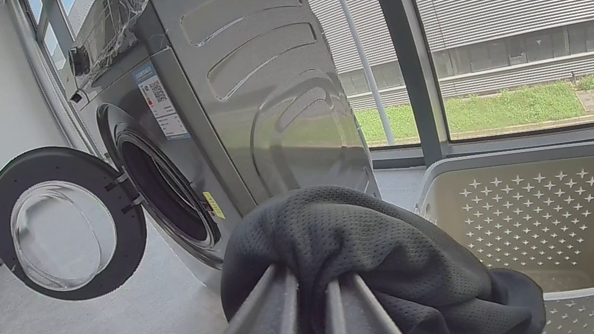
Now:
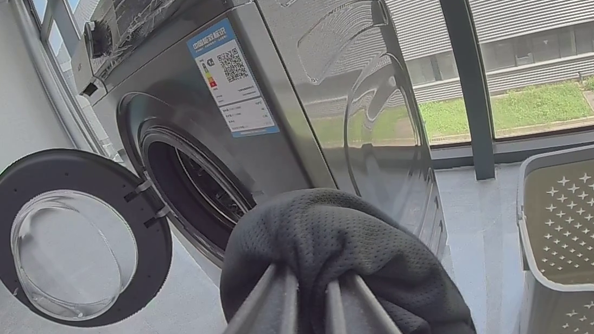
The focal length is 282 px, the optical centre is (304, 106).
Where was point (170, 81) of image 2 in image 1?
[132, 96]
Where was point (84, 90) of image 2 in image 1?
[71, 98]
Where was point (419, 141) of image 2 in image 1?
[350, 143]
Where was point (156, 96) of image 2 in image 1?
[121, 108]
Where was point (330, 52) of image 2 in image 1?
[241, 75]
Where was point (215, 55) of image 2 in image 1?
[148, 83]
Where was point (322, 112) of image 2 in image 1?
[230, 121]
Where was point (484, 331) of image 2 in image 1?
hidden
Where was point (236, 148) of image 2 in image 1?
[171, 148]
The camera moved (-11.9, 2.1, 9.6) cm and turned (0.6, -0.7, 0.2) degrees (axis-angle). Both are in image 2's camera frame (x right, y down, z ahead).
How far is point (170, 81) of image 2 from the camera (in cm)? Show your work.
Same point in image 1: (132, 96)
Lens distortion: too large to triangulate
Depth by eye ≈ 30.9 cm
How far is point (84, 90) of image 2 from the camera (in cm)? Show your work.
Same point in image 1: (71, 98)
Lens distortion: too large to triangulate
Depth by eye ≈ 52.1 cm
